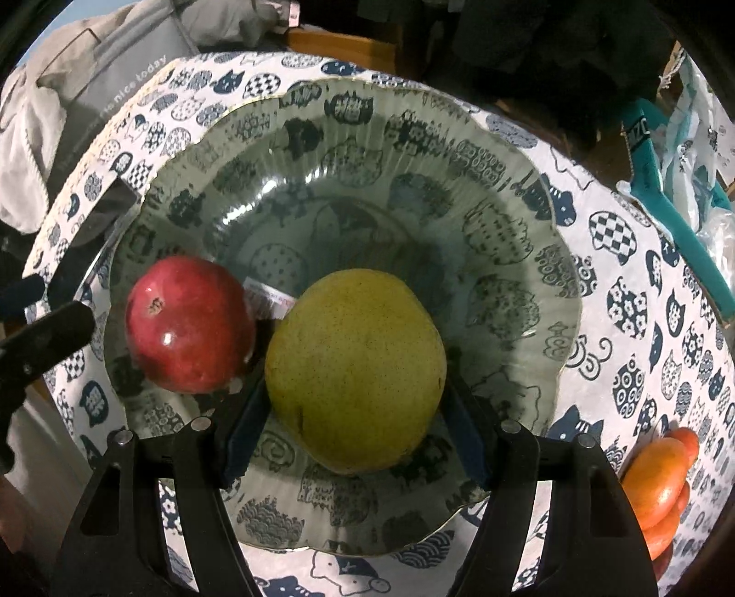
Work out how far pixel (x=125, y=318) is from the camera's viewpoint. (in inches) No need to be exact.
about 4 inches
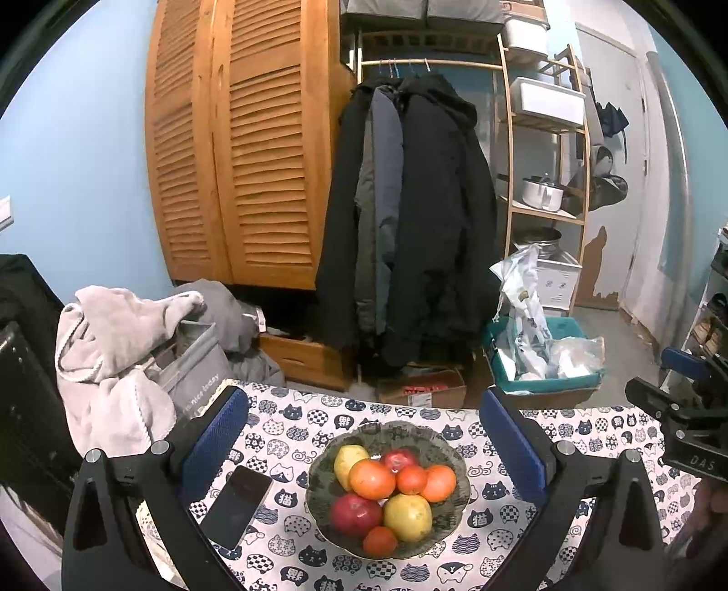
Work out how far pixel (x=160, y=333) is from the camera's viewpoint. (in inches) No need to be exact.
about 21 inches
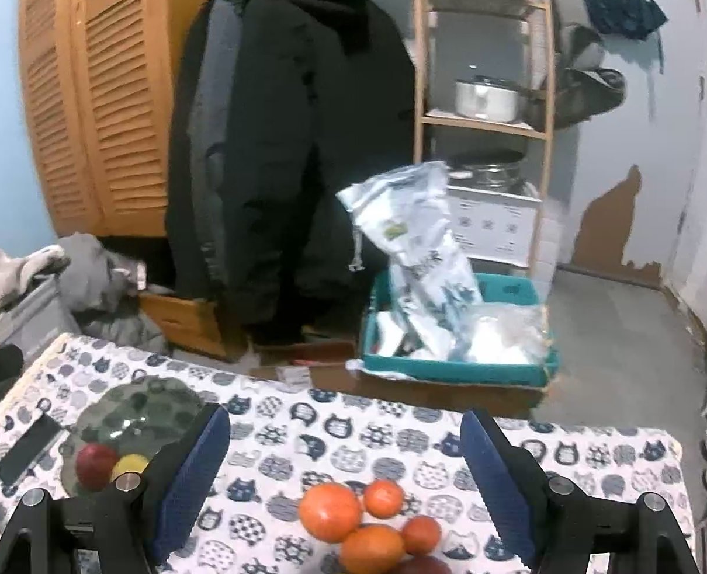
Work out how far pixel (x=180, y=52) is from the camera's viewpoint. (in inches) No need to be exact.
about 24 inches
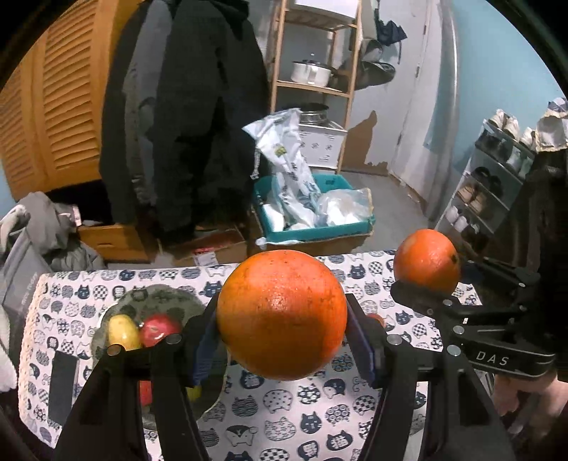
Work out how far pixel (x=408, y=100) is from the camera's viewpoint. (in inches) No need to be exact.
about 53 inches
